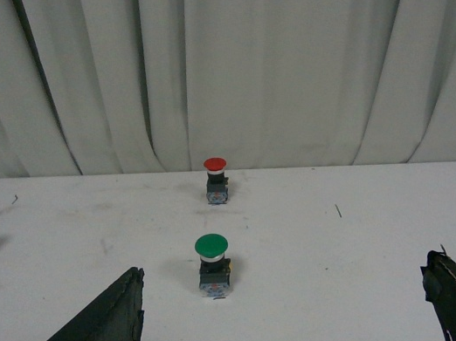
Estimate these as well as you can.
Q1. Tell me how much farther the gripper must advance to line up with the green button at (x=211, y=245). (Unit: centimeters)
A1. around 23.6 cm

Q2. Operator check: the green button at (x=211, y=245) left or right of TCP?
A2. left

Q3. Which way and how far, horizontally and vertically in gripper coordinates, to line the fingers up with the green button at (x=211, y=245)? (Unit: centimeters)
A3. left 4.4 cm, down 18.3 cm

